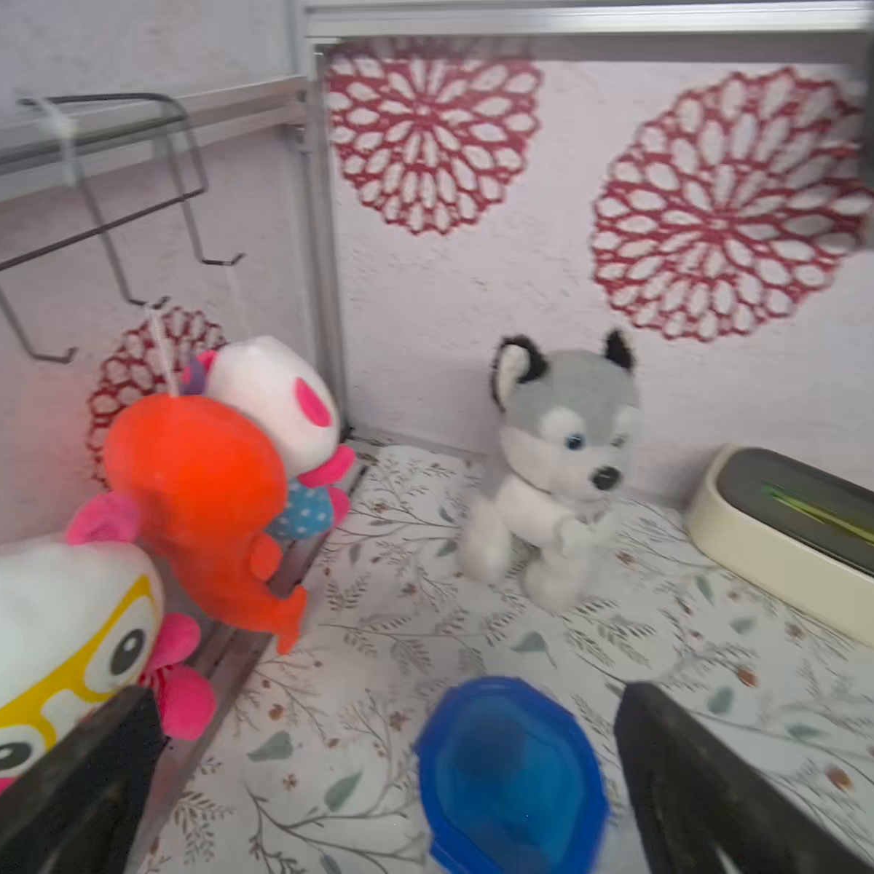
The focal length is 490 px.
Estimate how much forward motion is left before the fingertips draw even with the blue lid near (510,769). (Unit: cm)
7.2 cm in the pointing direction.
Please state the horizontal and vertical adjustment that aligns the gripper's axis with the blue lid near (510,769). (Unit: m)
Move the gripper 0.050 m right and 0.141 m down.
